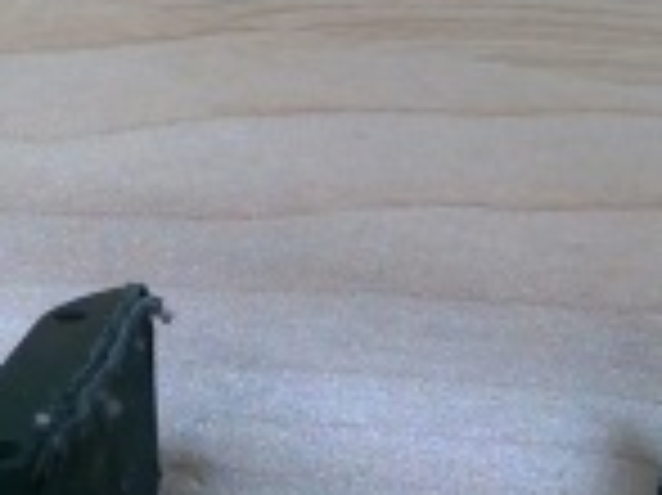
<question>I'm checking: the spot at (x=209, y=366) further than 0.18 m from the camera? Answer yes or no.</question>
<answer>no</answer>
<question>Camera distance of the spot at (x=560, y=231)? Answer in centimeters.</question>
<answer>about 12.4 cm</answer>
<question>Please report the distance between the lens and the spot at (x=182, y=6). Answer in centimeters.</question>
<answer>about 14.6 cm</answer>
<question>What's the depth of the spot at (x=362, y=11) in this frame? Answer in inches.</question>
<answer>about 5.7 in</answer>
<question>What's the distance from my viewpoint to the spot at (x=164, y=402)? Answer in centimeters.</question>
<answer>about 11.1 cm</answer>
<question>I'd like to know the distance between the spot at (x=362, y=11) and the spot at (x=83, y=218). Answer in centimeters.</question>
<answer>about 5.1 cm</answer>
